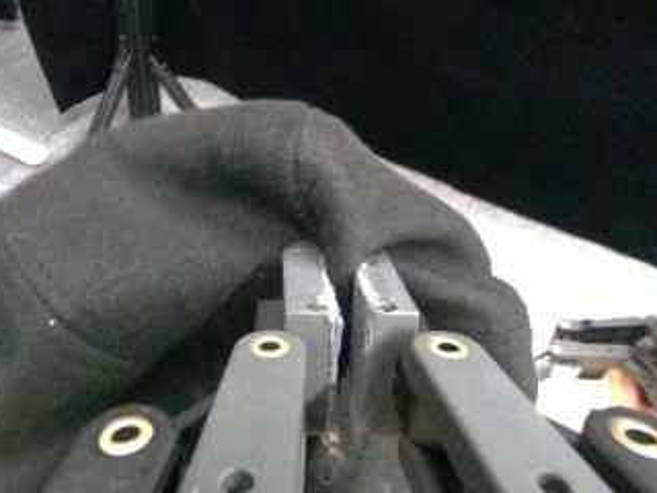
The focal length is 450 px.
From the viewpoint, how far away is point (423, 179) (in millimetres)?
1455

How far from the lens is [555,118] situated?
1.16 meters

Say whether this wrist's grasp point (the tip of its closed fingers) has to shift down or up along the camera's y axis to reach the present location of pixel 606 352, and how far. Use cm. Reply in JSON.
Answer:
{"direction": "down", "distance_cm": 6.8}

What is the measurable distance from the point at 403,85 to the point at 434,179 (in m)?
0.33

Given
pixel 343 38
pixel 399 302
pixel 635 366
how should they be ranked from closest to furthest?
pixel 399 302 < pixel 635 366 < pixel 343 38

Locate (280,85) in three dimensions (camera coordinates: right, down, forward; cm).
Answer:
(-15.9, -52.3, 143.6)

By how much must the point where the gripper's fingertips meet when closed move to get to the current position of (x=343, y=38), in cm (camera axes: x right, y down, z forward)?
(4.0, -58.2, 111.9)

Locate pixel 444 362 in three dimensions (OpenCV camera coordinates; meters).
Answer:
(0.018, 0.018, 0.072)

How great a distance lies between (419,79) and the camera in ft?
4.03

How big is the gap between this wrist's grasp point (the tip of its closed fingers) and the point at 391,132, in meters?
1.33

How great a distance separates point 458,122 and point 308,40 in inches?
19.18

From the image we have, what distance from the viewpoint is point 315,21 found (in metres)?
1.24

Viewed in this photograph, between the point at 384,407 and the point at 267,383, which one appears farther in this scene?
the point at 384,407

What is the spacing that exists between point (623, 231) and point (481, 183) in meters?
0.40

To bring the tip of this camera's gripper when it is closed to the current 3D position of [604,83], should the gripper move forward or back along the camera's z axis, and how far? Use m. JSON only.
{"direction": "forward", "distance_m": 0.951}

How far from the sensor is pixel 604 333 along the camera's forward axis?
34.0 cm

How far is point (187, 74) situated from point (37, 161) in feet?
1.96

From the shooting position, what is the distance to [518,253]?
1307 mm

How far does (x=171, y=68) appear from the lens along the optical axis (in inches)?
62.82

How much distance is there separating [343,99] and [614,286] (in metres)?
0.93

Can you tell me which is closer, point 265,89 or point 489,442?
point 489,442

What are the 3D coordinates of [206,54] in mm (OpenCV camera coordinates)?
(-419, -658, 1492)

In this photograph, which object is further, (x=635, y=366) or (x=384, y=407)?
(x=635, y=366)

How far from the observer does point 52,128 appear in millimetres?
1468

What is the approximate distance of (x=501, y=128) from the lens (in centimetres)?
123.5

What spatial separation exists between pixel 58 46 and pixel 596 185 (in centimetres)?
153.8

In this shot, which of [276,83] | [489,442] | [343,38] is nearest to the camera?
[489,442]
